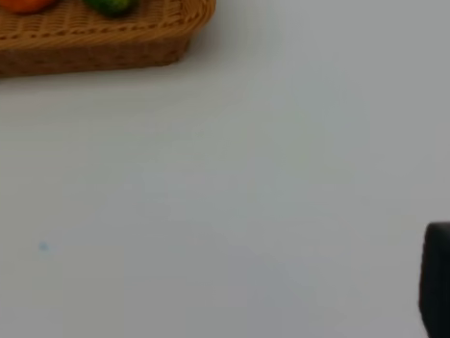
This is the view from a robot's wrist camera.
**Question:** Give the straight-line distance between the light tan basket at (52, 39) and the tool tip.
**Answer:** 15.0 inches

